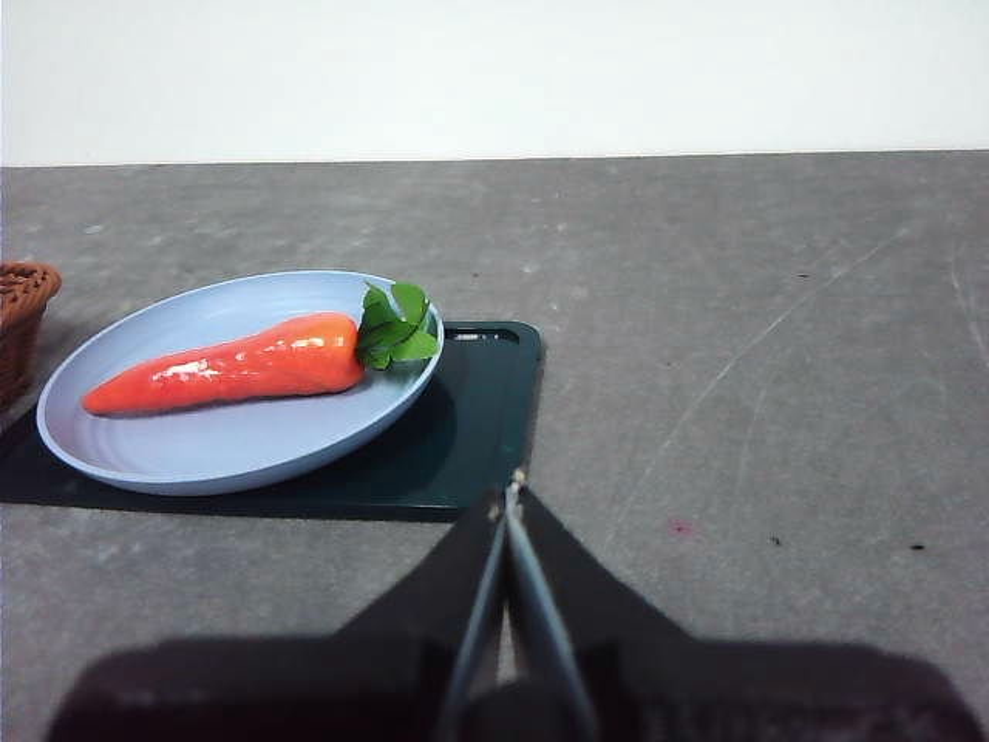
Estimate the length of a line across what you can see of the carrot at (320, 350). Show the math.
Real size ≈ 15.7 cm
Edge pixels: (128, 414), (426, 315)
Apparent size = √((426 − 128)² + (414 − 315)²) = 314 px
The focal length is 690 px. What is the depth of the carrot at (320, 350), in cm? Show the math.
Depth = focal length × real size / apparent size = 690 × 15.7 / 314 = 34.5 cm
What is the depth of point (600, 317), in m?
0.442
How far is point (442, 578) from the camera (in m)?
0.092
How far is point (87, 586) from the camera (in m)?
0.279
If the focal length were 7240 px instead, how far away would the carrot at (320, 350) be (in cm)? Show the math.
Depth = focal length × real size / apparent size = 7240 × 15.7 / 314 = 362.0 cm
